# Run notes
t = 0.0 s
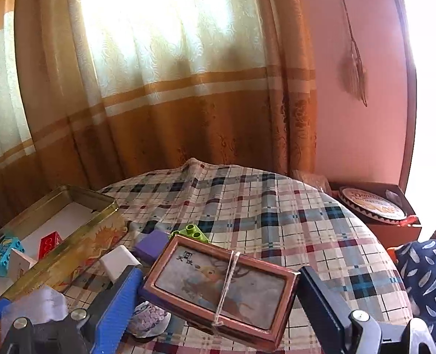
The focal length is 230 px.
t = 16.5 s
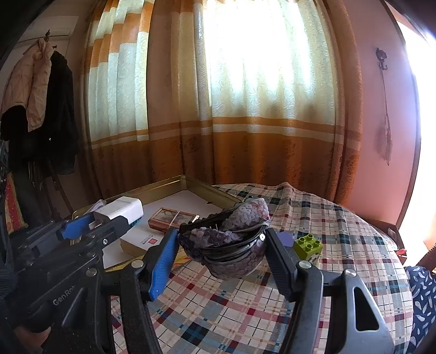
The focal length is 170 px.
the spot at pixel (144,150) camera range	88 cm.
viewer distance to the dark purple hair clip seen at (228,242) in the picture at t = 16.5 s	10 cm.
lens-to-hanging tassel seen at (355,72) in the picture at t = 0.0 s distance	60 cm.
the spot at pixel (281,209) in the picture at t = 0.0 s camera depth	27 cm.
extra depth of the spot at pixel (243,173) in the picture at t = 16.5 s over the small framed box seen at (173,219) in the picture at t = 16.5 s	49 cm.
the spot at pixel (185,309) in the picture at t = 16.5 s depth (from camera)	15 cm.
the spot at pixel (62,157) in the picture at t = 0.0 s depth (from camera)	67 cm.
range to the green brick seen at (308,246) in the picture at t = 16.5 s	19 cm.
